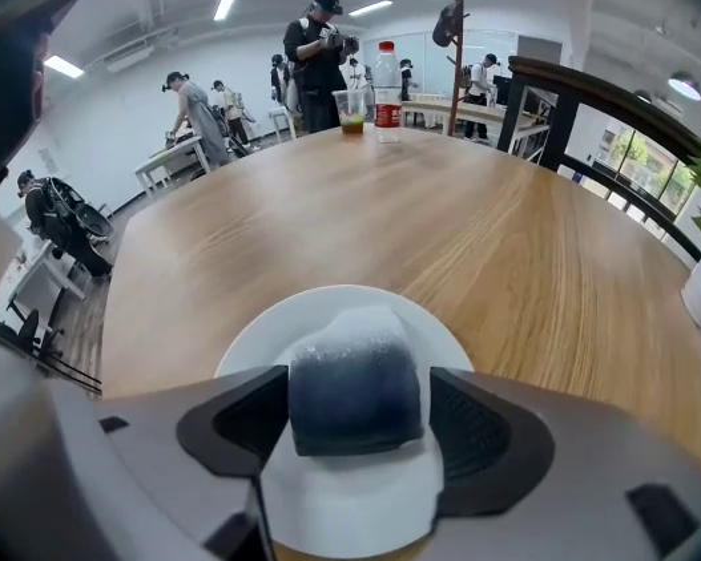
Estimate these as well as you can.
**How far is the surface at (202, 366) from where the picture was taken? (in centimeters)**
12.3 centimeters.

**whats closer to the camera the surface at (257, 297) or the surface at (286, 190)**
The surface at (257, 297).

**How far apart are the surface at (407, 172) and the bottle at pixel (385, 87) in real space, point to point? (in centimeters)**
25.0 centimeters.

